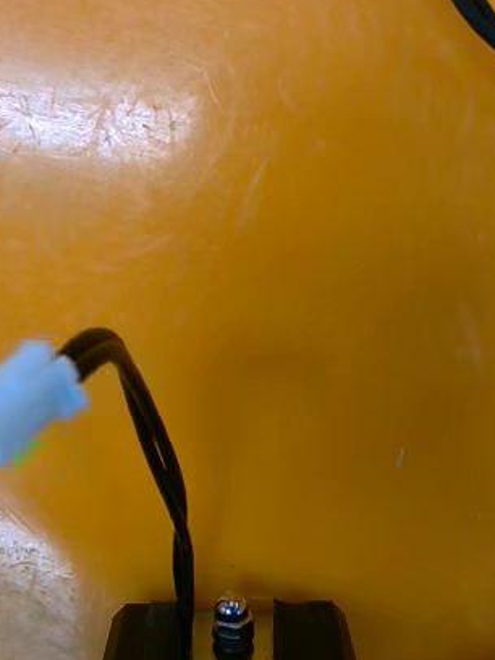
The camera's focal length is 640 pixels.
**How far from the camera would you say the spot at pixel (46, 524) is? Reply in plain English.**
Approximately 3.9 inches.

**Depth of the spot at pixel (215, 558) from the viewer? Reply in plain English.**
Somewhere near 4.0 inches.

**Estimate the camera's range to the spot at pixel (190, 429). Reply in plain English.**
It's roughly 3.8 inches from the lens.

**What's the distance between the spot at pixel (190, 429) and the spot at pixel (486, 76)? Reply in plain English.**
They're about 2.5 inches apart.

